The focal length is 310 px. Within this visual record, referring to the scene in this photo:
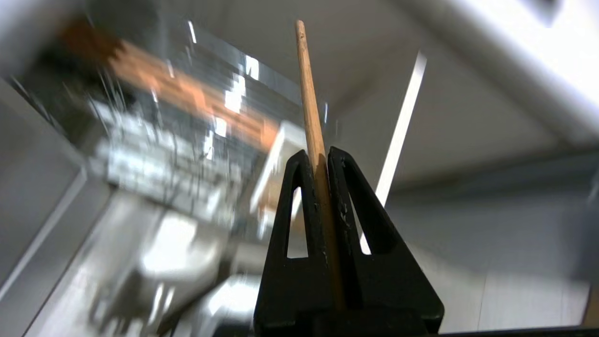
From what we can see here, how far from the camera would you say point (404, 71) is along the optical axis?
49.1 cm

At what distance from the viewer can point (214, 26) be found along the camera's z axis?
0.656 m

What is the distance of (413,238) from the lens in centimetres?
97.7

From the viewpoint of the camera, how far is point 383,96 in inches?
19.69

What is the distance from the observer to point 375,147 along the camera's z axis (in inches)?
16.85

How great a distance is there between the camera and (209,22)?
2.133ft

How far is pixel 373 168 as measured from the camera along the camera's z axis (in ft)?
1.314

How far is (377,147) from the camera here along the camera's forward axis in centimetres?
42.3
